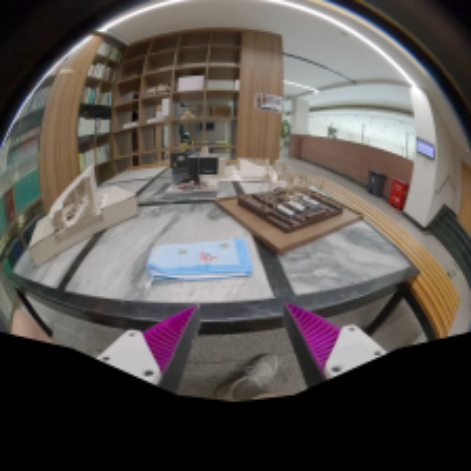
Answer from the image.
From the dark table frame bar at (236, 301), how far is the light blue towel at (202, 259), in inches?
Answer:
~5.5 inches
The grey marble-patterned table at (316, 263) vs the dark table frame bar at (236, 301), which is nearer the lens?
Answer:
the dark table frame bar
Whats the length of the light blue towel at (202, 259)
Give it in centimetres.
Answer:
~25.2 centimetres
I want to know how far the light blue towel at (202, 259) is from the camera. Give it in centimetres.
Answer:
~44.1 centimetres
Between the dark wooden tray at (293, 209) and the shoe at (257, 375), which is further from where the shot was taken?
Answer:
the dark wooden tray
